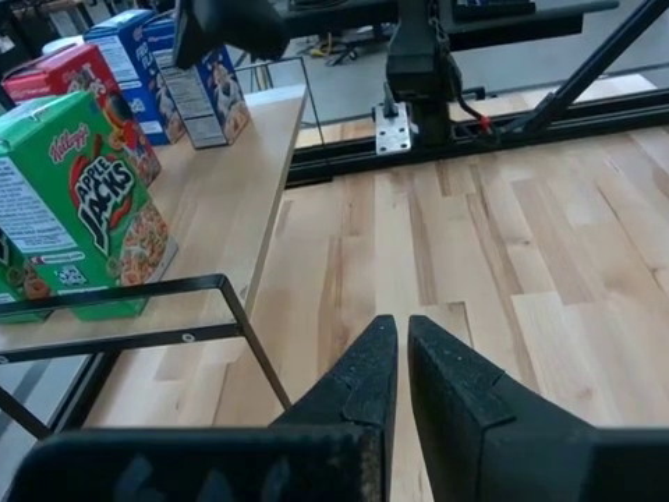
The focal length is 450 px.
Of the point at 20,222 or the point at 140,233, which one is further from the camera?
the point at 140,233

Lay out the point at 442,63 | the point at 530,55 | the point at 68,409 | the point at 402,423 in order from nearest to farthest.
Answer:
1. the point at 402,423
2. the point at 68,409
3. the point at 442,63
4. the point at 530,55

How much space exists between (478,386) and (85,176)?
0.850ft

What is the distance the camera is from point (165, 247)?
325 millimetres

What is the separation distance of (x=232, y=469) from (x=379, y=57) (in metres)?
4.049

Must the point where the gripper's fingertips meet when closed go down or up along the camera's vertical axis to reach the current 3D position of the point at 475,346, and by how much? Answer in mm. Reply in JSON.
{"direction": "down", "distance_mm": 64}

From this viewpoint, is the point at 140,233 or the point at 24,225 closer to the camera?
the point at 24,225

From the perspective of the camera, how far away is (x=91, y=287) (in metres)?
0.273

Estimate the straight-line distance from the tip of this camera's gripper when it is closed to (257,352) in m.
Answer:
0.192

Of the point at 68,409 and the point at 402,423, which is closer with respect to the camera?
the point at 402,423

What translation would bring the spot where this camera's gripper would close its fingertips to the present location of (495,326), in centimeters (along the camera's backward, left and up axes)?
(-29.3, -13.0, -4.9)

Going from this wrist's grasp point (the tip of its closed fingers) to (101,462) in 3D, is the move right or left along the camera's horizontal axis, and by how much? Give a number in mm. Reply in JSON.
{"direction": "left", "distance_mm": 35}

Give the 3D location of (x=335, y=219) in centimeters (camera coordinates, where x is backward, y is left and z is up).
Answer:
(-58.6, -0.2, 4.0)

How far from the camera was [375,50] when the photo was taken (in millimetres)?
3800

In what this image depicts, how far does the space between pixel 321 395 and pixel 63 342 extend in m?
0.280

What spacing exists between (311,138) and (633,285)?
20.50 inches

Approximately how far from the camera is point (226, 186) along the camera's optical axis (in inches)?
15.88

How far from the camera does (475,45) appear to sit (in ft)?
3.052

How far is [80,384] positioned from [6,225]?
0.247m

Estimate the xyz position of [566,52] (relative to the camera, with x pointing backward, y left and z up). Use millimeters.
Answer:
(-3011, -1603, 1371)

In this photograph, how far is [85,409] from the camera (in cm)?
43.1

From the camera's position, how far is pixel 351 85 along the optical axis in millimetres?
3386

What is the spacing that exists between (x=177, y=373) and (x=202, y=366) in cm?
2.6

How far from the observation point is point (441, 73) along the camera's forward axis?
0.569 m

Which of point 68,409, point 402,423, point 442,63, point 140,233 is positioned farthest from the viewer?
point 442,63

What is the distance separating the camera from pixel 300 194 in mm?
655

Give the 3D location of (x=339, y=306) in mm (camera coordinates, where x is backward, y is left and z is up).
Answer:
(-467, -6, -57)
